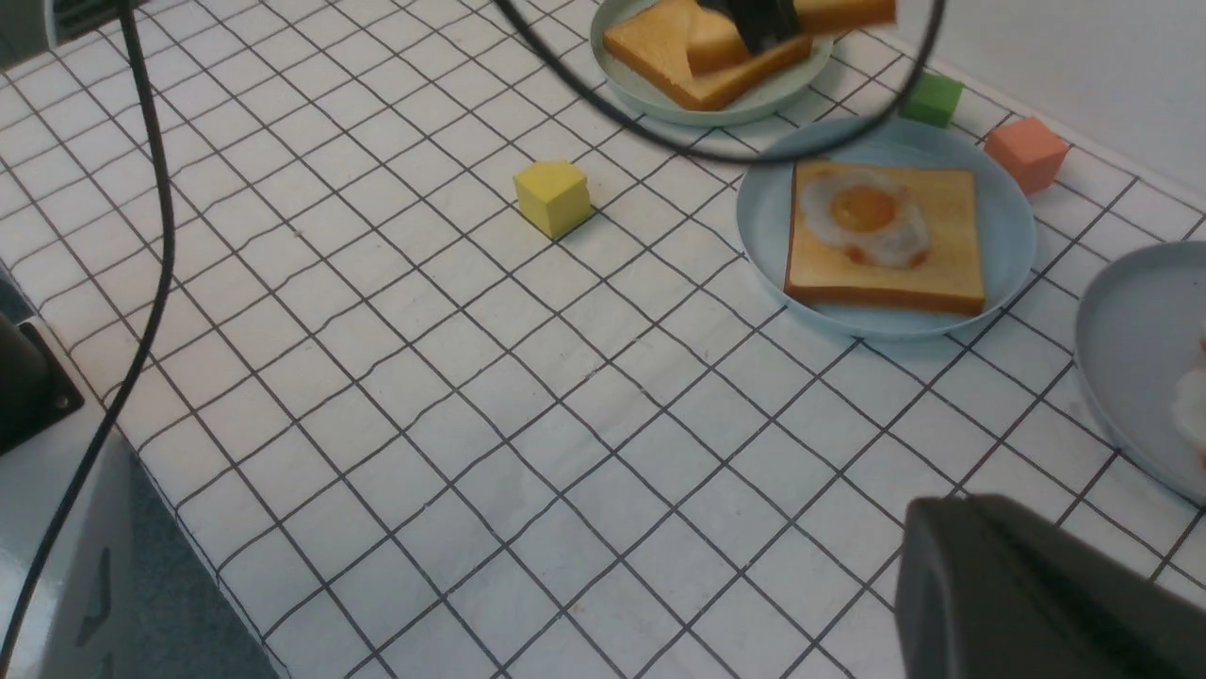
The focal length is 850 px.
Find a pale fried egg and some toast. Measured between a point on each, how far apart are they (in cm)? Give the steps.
Pale fried egg: at (860, 210), depth ≈ 54.3 cm
Toast: at (939, 286), depth ≈ 51.4 cm
Difference across the image ≈ 6.4 cm
Depth difference = 54.3 − 51.4 = 2.9 cm
Total distance = √(difference across the image² + depth difference²) = √(6.4² + 2.9²) = 7.0 cm
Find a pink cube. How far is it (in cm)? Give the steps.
Pixel: (1023, 147)
Edge pixels: (1004, 125), (1055, 178)
Size in pixels = √((1055 − 1004)² + (178 − 125)²) = 74 px
True size ≈ 4.9 cm
Depth = focal length × true size ÷ size in pixels = 850 × 4.9 ÷ 74 = 56.3 cm
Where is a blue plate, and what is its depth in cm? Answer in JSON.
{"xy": [910, 144], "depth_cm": 60.0}
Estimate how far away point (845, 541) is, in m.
0.45
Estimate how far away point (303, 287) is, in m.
0.56
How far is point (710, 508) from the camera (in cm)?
46.4
